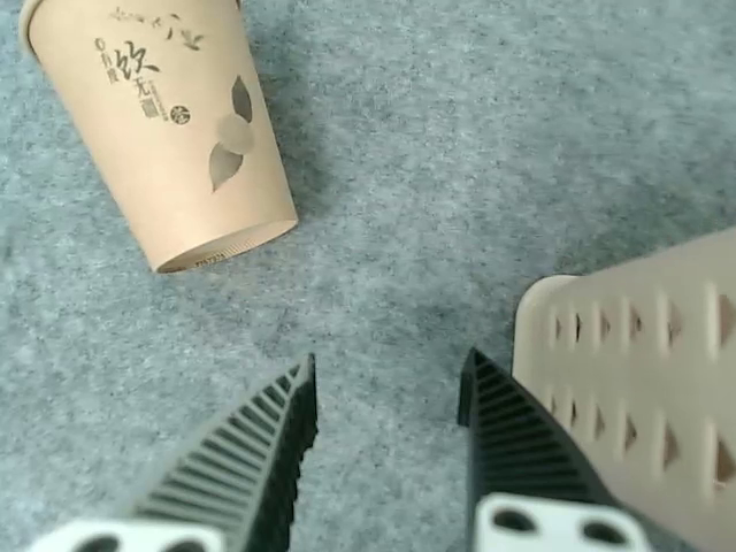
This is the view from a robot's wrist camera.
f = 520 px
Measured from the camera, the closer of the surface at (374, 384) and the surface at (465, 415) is the surface at (465, 415).
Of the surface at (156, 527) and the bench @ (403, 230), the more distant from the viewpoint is the bench @ (403, 230).
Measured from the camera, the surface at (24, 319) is 20.5 cm away.
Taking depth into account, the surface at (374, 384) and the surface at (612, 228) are 12.3 cm apart.
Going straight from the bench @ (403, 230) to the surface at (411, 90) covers 5.8 cm.
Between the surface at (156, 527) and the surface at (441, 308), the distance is 16.0 cm.
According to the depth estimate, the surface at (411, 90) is 21.7 cm from the camera.
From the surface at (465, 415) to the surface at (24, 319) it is 17.8 cm.
